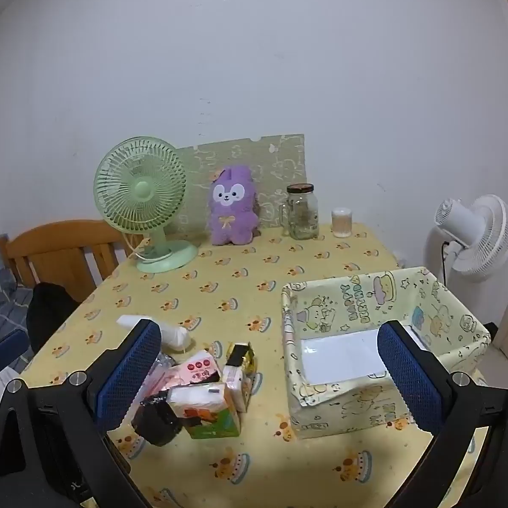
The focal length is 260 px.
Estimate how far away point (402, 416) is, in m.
0.207
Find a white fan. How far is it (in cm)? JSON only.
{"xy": [482, 232], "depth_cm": 59.5}
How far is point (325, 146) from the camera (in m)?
0.725
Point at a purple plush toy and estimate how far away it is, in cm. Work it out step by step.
Position in the image: (233, 220)
Endpoints: (233, 165), (233, 243)
Span in pixels = 243 - 165 = 78 px
True span ≈ 22.6 cm
Depth = focal length · true span / span in pixels = 260 · 22.6 / 78 = 75.3 cm
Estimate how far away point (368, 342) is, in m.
0.318
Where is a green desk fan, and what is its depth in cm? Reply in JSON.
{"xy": [139, 184], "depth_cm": 48.8}
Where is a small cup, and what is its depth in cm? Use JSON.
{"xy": [342, 216], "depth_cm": 67.8}
